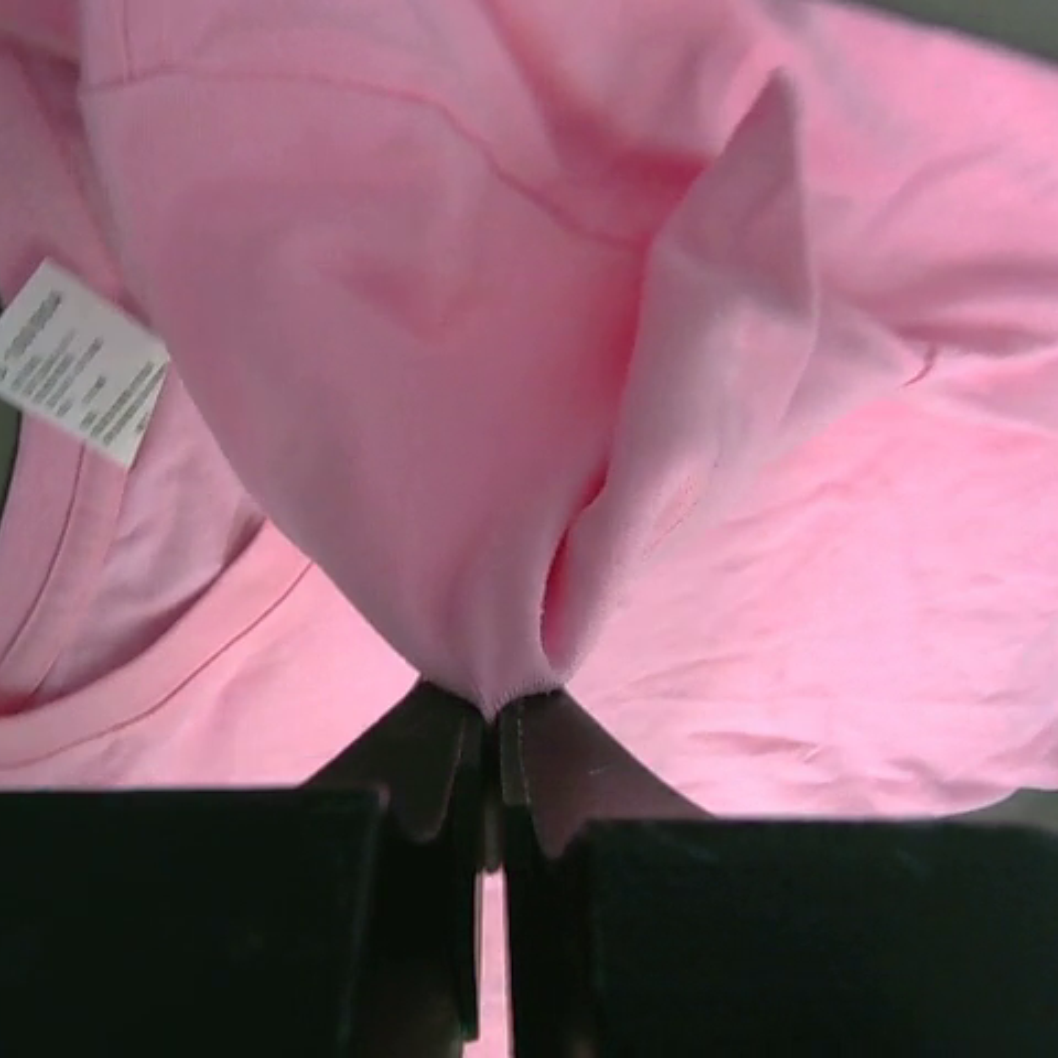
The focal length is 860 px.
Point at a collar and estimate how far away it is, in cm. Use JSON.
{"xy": [102, 682], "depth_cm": 23.9}
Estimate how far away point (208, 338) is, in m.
0.182
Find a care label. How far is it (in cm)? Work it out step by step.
Pixel: (67, 360)
Edge pixels: (45, 417), (121, 314)
Size in the image = sqrt((121 - 45)^2 + (417 - 314)^2) = 128 px
True size ≈ 3.0 cm
Distance = focal length * true size / size in the image = 860 * 3.0 / 128 = 20.2 cm
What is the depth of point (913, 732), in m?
0.417
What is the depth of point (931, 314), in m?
0.271
